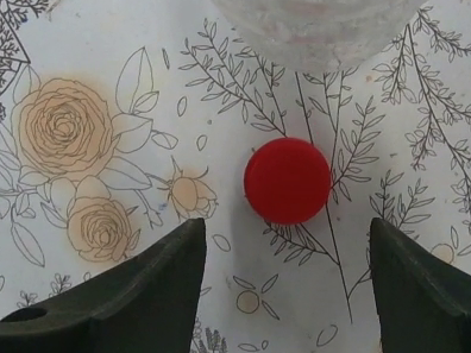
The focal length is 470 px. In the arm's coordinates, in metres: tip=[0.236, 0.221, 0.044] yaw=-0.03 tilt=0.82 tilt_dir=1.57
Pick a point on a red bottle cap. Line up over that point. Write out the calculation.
Red bottle cap: pixel (286, 182)
Going straight down, the gripper lands at: (288, 220)
Error right in the picture ≈ -0.001 m
Error up in the picture ≈ 0.014 m
Picture right, in the arm's axes = (cos(yaw), sin(yaw)) = (cos(-0.03), sin(-0.03)) = (1.000, -0.030)
Picture up, in the arm's axes = (-sin(yaw), cos(yaw)) = (0.030, 1.000)
Move = error right · picture right + error up · picture up = -0.001 · (1.000, -0.030) + 0.014 · (0.030, 1.000) = (-0.001, 0.014) m
New position = tip + move = (0.236, 0.221) + (-0.001, 0.014) = (0.235, 0.235) m
Distance to move = √((-0.001)² + 0.014²) = 0.014 m
Lined up before moving (within 0.02 m)? 0.014 < 0.02, so yes
